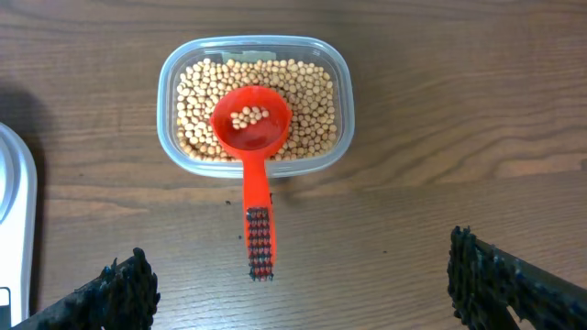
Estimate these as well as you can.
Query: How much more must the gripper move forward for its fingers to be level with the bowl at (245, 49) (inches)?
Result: 8.1
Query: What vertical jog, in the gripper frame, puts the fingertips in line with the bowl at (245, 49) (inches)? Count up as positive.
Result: +2.1
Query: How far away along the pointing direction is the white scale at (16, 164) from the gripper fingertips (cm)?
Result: 16.8
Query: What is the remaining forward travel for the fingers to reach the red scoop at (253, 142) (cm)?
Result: 16.9
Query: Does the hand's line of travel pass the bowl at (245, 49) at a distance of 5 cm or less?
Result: No.
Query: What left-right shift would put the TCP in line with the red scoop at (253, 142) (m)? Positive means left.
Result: +0.033
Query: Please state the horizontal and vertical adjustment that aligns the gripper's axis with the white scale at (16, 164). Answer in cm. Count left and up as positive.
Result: (+24.8, -4.0)
